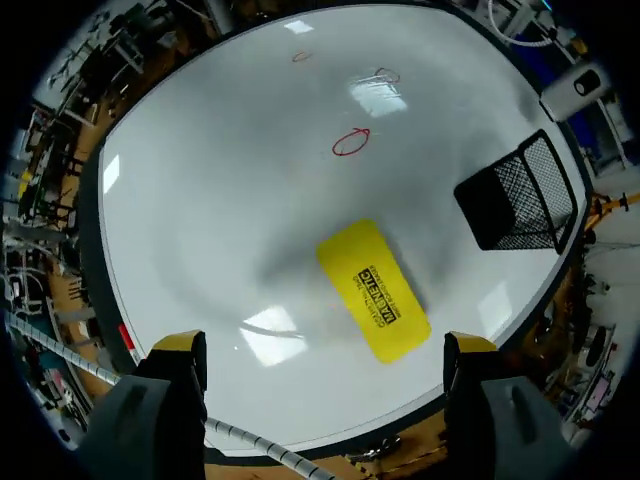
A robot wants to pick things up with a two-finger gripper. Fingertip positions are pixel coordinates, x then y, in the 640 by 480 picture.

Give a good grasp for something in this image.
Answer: [[336, 314], [408, 270]]

